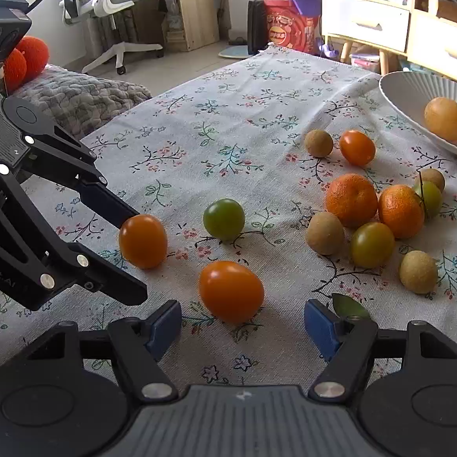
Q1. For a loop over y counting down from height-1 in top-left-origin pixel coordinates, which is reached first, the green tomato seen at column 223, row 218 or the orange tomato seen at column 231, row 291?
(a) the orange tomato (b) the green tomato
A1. (a) the orange tomato

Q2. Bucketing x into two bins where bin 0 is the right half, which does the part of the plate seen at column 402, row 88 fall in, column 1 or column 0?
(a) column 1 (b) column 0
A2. (b) column 0

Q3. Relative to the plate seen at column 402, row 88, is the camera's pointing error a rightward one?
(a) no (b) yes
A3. (a) no

